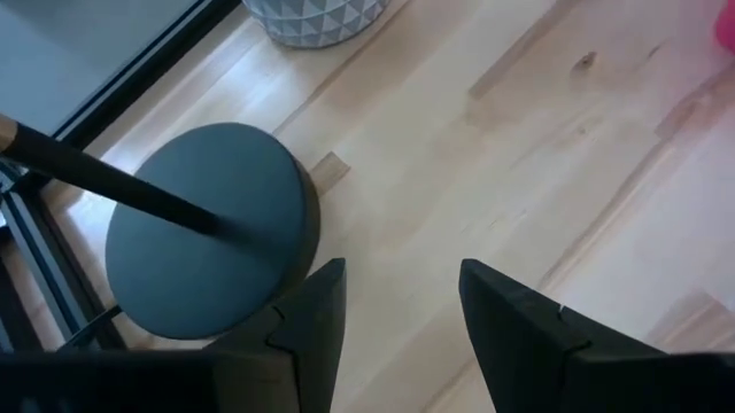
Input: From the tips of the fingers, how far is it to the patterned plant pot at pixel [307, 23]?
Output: ~23.7 centimetres
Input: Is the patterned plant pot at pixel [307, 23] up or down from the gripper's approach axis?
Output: up
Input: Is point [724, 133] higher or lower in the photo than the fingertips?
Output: higher
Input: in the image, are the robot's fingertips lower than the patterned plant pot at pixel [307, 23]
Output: yes
